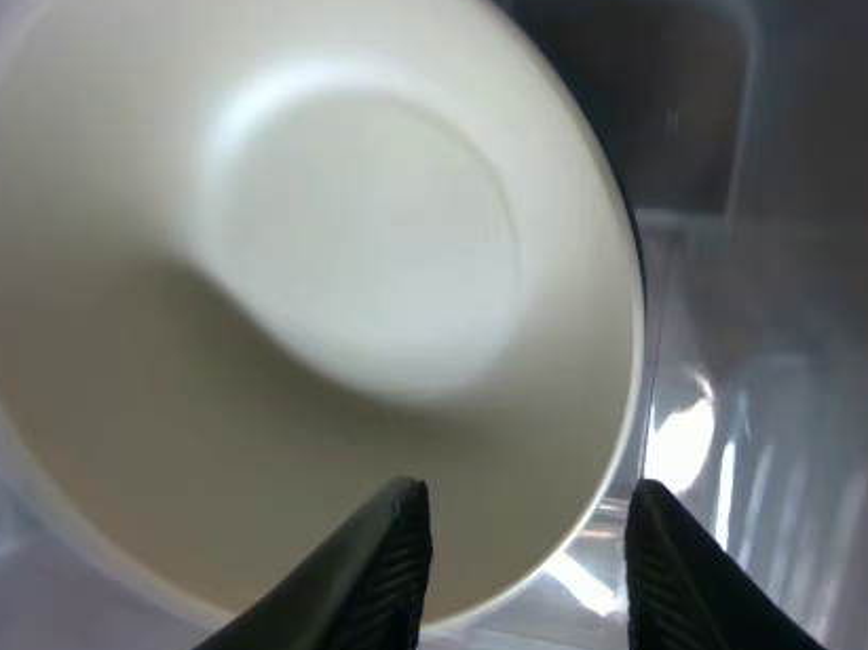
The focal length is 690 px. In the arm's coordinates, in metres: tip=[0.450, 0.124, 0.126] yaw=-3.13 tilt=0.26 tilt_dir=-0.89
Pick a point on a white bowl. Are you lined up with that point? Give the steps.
White bowl: pixel (288, 262)
Where the gripper would land: (587, 298)
Gap right in the image ~ -0.101 m
Gap up in the image ~ 0.009 m
Image right, in the arm's axes = (cos(yaw), sin(yaw)) = (cos(-3.13), sin(-3.13)) = (-1.000, -0.012)
Image up, in the arm's axes = (-sin(yaw), cos(yaw)) = (0.012, -1.000)
Move = gap right * image right + gap up * image up = -0.101 * (-1.000, -0.012) + 0.009 * (0.012, -1.000) = (0.101, -0.008) m
New position = tip + move = (0.450, 0.124) + (0.101, -0.008) = (0.551, 0.116) m
Distance to move = sqrt(0.101**2 + (-0.008)**2) = 0.101 m
Lined up (within 0.02 m)? 0.101 >= 0.02, so no
